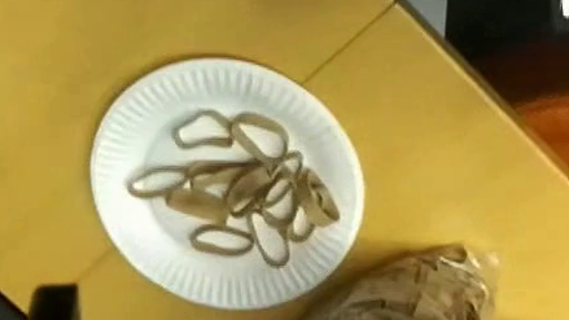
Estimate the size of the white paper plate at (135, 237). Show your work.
Actual size ≈ 23.1 cm
Edges: (102, 121), (352, 247)
Size in the image = √((352 - 102)² + (247 - 121)²) = 280 px
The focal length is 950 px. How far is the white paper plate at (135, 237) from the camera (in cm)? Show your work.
Distance from the camera = focal length · actual size / size in the image = 950 · 23.1 / 280 = 78.4 cm
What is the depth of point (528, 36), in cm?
143.2
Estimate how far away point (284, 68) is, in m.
0.731
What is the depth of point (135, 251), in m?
0.841
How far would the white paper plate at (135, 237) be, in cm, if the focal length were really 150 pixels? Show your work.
Distance from the camera = focal length · actual size / size in the image = 150 · 23.1 / 280 = 12.4 cm
